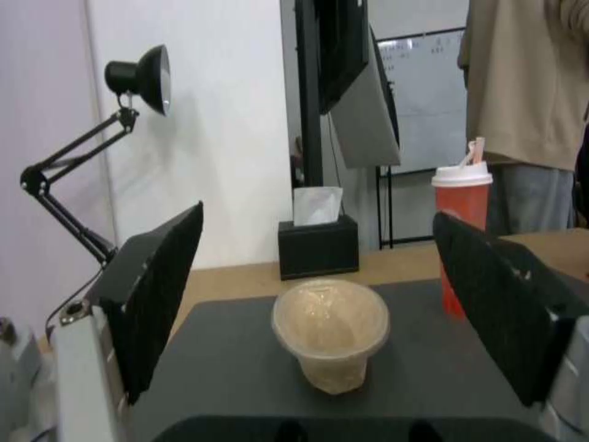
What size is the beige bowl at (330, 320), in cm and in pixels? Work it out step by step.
Real size ≈ 15.7 cm
Opposite edges: (303, 283), (366, 368)
Size in pixels = √((366 − 303)² + (368 − 283)²) = 106 px
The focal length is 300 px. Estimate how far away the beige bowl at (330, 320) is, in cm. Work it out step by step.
Distance from the camera = focal length × real size / size in pixels = 300 × 15.7 / 106 = 44.4 cm
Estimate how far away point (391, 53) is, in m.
2.483
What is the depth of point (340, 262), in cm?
71.4
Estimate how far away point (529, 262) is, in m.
0.084
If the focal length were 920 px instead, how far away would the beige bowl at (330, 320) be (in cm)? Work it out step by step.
Distance from the camera = focal length × real size / size in pixels = 920 × 15.7 / 106 = 136.3 cm
